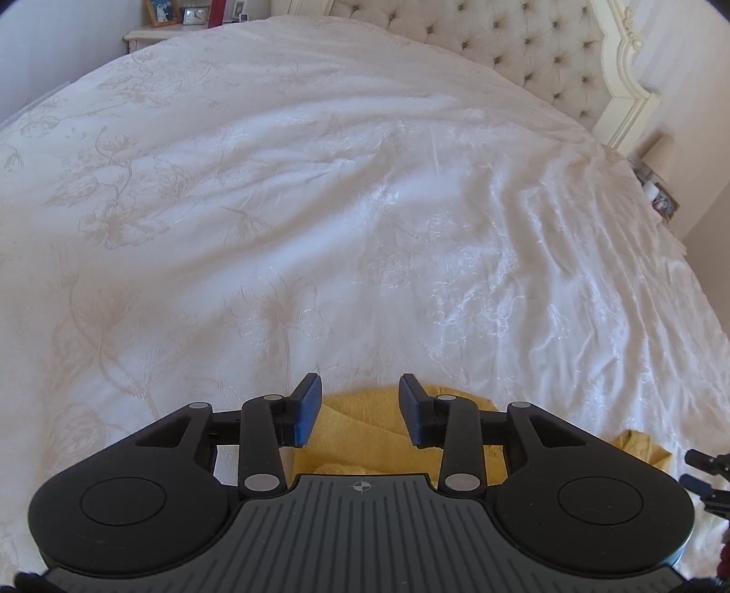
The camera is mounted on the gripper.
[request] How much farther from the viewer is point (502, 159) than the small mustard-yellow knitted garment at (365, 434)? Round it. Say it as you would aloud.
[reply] Thirteen inches
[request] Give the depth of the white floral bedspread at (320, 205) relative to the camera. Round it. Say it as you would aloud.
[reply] Twelve inches
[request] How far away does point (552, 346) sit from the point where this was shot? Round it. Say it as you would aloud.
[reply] Twelve inches
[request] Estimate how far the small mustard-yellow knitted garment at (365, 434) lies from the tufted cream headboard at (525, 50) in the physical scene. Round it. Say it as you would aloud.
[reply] Sixty-one inches
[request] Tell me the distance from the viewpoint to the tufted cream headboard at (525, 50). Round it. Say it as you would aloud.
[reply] Thirty-nine inches
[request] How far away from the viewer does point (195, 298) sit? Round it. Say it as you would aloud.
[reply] Eight inches
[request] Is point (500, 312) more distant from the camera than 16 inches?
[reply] No
